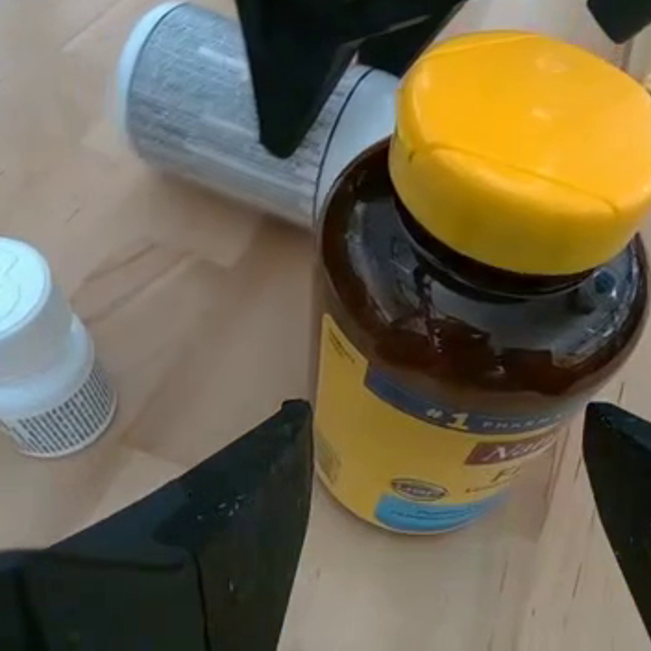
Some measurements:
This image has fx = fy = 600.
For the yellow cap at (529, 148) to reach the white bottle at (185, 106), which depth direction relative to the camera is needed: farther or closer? farther
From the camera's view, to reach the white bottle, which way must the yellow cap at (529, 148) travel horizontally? left
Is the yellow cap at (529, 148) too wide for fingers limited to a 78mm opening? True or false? false
